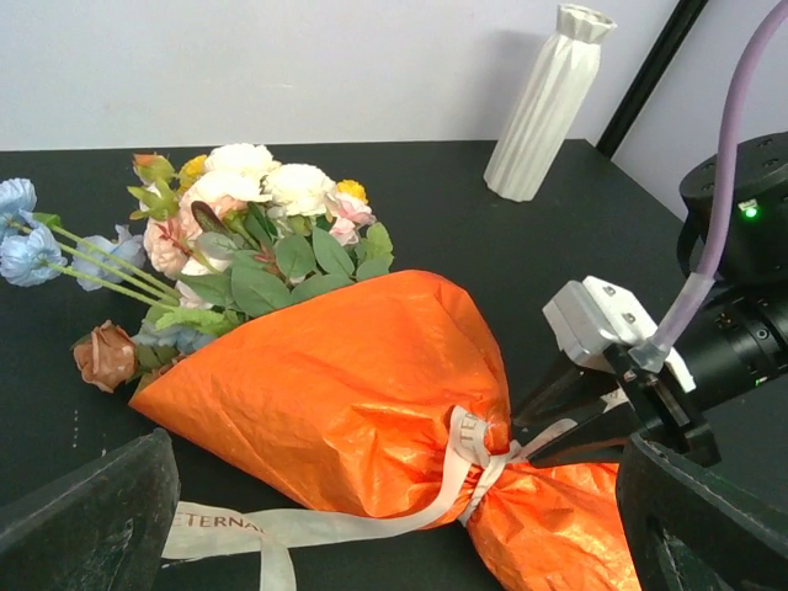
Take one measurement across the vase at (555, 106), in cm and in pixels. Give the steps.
True span ≈ 7.2 cm
Edge pixels: (524, 92), (575, 115)
Span in the image = sqrt((575 - 524)^2 + (115 - 92)^2) = 56 px
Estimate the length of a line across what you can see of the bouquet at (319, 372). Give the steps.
True span ≈ 30.4 cm
Edge pixels: (319, 170), (319, 543)
Span in the image = 543 - 170 = 373 px
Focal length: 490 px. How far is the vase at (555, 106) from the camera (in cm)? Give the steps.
Distance = focal length * true span / span in the image = 490 * 7.2 / 56 = 63.0 cm
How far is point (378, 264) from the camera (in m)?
0.44
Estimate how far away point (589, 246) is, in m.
0.66
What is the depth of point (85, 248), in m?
0.39
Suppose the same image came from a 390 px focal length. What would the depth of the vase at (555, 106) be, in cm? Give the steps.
Distance = focal length * true span / span in the image = 390 * 7.2 / 56 = 50.1 cm
